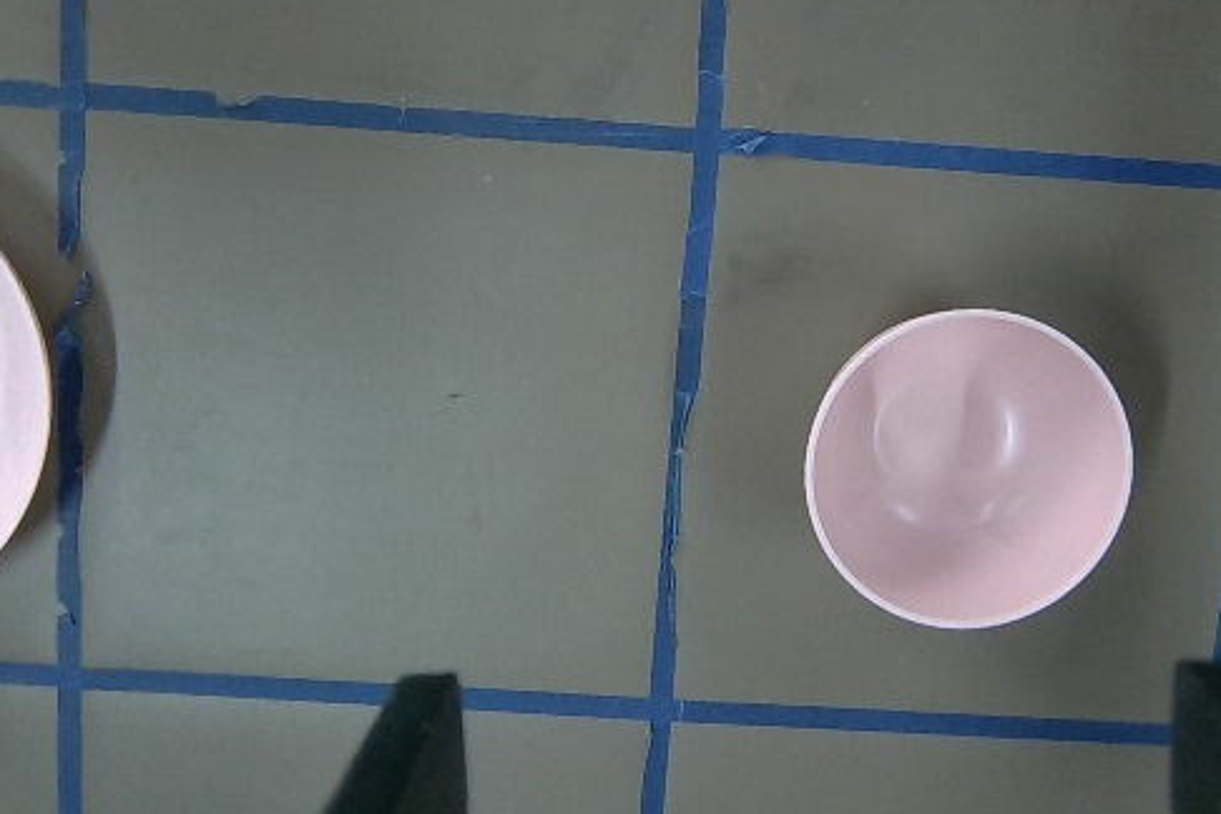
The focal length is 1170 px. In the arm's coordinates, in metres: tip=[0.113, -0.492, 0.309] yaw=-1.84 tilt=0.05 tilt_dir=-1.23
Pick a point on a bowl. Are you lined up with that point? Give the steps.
Bowl: at (973, 435)
Spot straight below the gripper: (727, 363)
Offset right in the picture ≈ 0.099 m
Offset up in the picture ≈ -0.033 m
Picture right, in the arm's axes = (cos(yaw), sin(yaw)) = (cos(-1.84), sin(-1.84)) = (-0.266, -0.964)
Picture up, in the arm's axes = (-sin(yaw), cos(yaw)) = (0.964, -0.266)
Move = offset right · picture right + offset up · picture up = 0.099 · (-0.266, -0.964) + (-0.033) · (0.964, -0.266) = (-0.058, -0.087) m
Target = tip + move = (0.113, -0.492) + (-0.058, -0.087) = (0.055, -0.579) m
Distance to move = √((-0.058)² + (-0.087)²) = 0.105 m
Lined up (within 0.02 m)? 0.105 ≥ 0.02, so no
